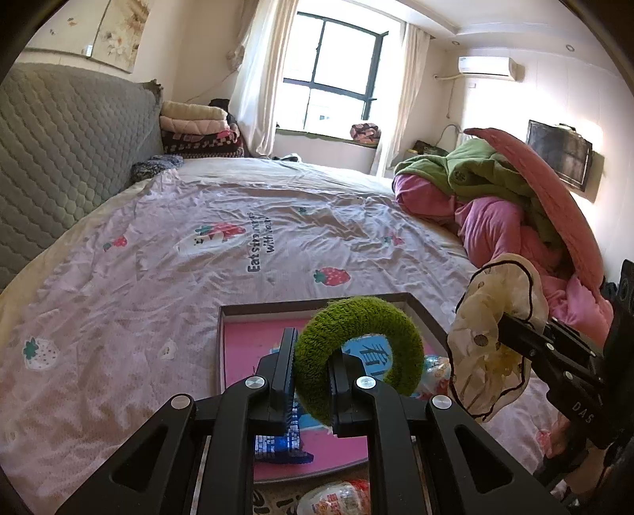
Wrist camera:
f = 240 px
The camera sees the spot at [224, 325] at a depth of 31 cm.
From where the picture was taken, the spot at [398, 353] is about 12 cm away.
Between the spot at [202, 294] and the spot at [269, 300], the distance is 11 cm.
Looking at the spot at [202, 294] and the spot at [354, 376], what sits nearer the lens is the spot at [354, 376].
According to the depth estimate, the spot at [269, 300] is 38 cm from the camera.
